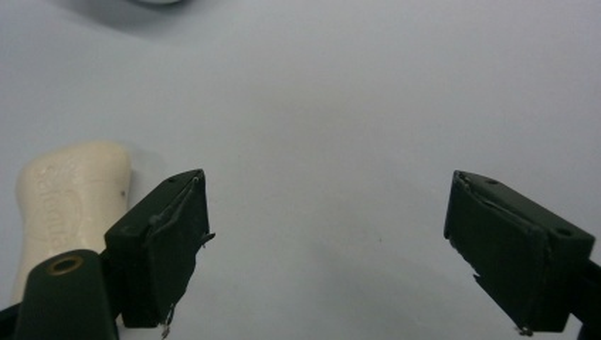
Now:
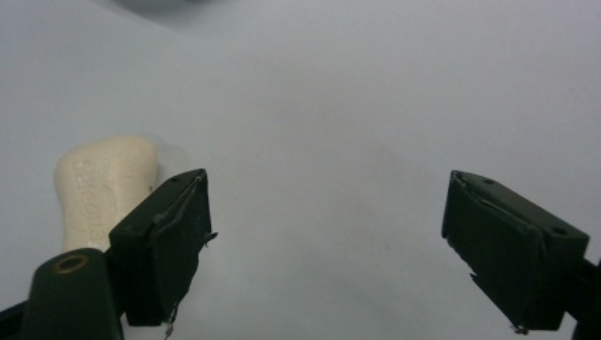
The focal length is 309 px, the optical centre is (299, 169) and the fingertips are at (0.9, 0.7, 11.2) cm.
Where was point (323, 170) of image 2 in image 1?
[312, 170]
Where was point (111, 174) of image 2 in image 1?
[77, 178]
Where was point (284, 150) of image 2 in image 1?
[268, 151]
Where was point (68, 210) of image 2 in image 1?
[29, 219]
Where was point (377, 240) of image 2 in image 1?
[374, 239]
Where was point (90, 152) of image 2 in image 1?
[55, 157]
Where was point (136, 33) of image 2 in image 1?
[110, 45]
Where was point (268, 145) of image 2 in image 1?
[250, 146]
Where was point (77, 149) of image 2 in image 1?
[42, 156]
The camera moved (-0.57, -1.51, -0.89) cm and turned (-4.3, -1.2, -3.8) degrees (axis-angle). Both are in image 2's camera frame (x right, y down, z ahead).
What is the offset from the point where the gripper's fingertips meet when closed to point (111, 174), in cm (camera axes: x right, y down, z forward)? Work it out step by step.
Same point in image 1: (77, 178)
Lens distortion: small
Without the rotation = (77, 178) rotated by (4.3, 1.2, 3.8) degrees = (87, 141)
Disparity in y = 141 - 174 = -33 px
Pixels from centre = 141 - 169 = -28 px
Depth = (focal length * move down - pixels from centre * move ahead) / disparity = (309 * (-1.51) - (-28) * (-0.89)) / (-33) = (-466.59 - 24.92) / (-33) = -491.51 / (-33) = 14.9 cm
Right of the camera = (x - centre x) * depth / focal length = (111 - 299) * 14.9 / 309 = -9.1 cm
Down from the camera = (y - centre y) * depth / focal length = (174 - 169) * 14.9 / 309 = 0.2 cm
Offset = (right, down, depth) - fingertips = (-9.1, 0.2, 14.9) - (0.9, 0.7, 11.2) = (-10.0, -0.5, 3.7) cm
Is that point where the fingertips would close? no
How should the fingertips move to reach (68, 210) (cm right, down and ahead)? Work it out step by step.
Same point in image 1: (29, 219)
Lens distortion: small
Without the rotation = (29, 219) rotated by (4.3, 1.2, 3.8) degrees = (40, 178)
Disparity in y = 178 - 210 = -32 px
Pixels from centre = 178 - 169 = 9 px
Depth = (focal length * move down - pixels from centre * move ahead) / disparity = (309 * (-1.51) - 9 * (-0.89)) / (-32) = (-466.59 - (-8.01)) / (-32) = -458.58 / (-32) = 14.3 cm
Right of the camera = (x - centre x) * depth / focal length = (68 - 299) * 14.3 / 309 = -10.7 cm
Down from the camera = (y - centre y) * depth / focal length = (210 - 169) * 14.3 / 309 = 1.9 cm
Offset = (right, down, depth) - fingertips = (-10.7, 1.9, 14.3) - (0.9, 0.7, 11.2) = (-11.6, 1.2, 3.1) cm
Is that point where the fingertips would close? no
